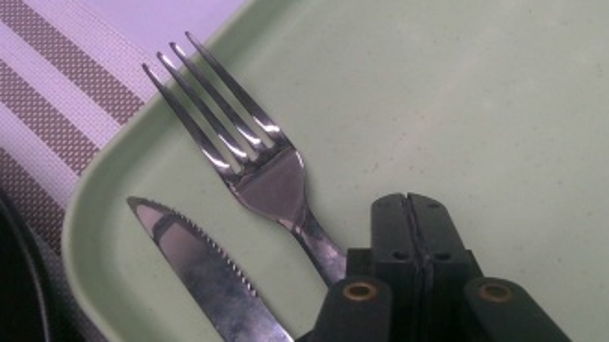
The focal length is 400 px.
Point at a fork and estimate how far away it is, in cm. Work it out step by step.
Pixel: (265, 182)
Endpoints: (226, 183), (286, 137)
Apparent size = √((286 − 226)² + (183 − 137)²) = 76 px
True size ≈ 2.4 cm
Depth = focal length × true size / apparent size = 400 × 2.4 / 76 = 12.6 cm
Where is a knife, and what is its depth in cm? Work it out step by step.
Pixel: (219, 287)
Endpoints: (187, 287), (228, 256)
Apparent size = √((228 − 187)² + (287 − 256)²) = 51 px
True size ≈ 1.5 cm
Depth = focal length × true size / apparent size = 400 × 1.5 / 51 = 11.8 cm
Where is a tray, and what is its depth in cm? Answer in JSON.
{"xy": [546, 106], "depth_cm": 12.2}
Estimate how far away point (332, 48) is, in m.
0.135
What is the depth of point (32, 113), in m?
0.146
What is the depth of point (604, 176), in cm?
11.4
